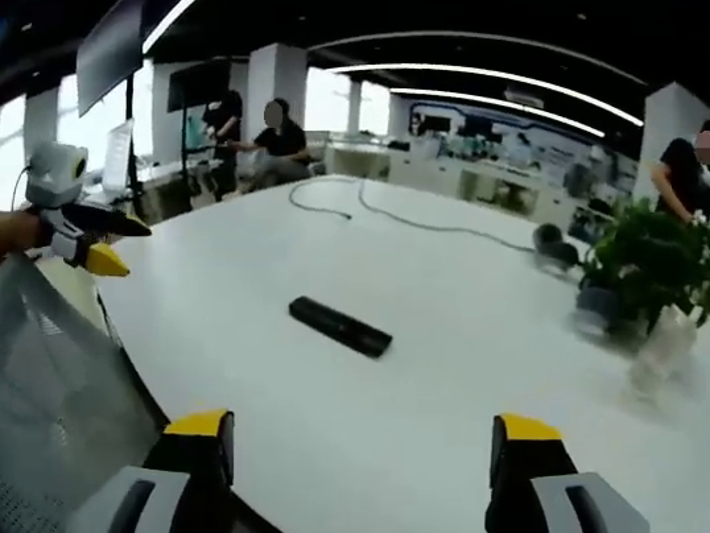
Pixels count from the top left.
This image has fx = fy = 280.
What is the depth value of the surface at x=350, y=513? [m] Return JSON. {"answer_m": 0.16}
Estimate the true distance between the surface at x=407, y=93 and the surface at x=300, y=337. [m] Return JSON. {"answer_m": 6.56}
checking depth order, the surface at x=389, y=454 or the surface at x=405, y=114 nearer the camera? Return JSON. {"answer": "surface at x=389, y=454"}
Where along the depth axis is the surface at x=528, y=86, counting from the camera? [m] Return JSON. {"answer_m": 3.81}
What's the depth to the surface at x=300, y=337? [m] Return JSON. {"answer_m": 0.35}
Quick sanity check: the surface at x=521, y=100 more than 3 m out from the camera? Return JSON. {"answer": true}
From the camera, how far is the surface at x=407, y=93? [m] Return JSON. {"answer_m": 5.36}
